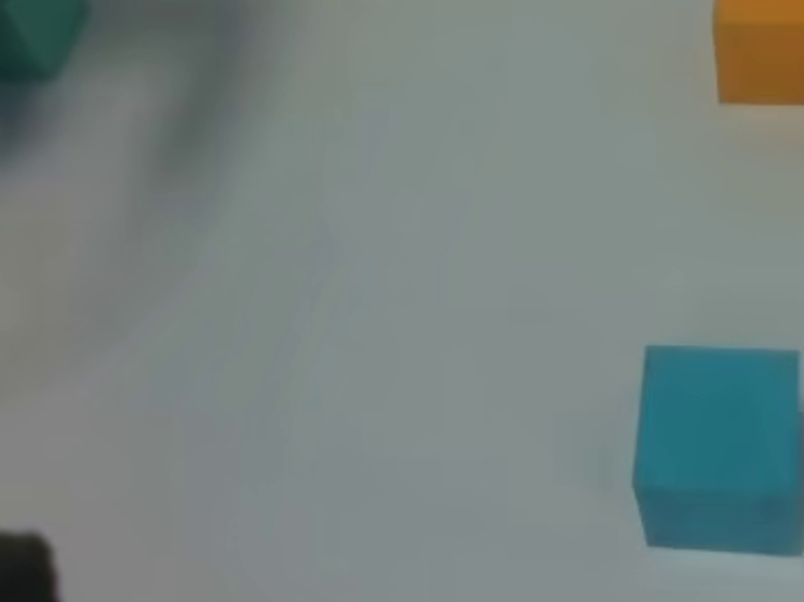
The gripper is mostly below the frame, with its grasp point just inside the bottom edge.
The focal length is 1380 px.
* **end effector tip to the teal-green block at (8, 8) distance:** 448 mm
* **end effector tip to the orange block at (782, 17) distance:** 339 mm
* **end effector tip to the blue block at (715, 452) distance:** 239 mm
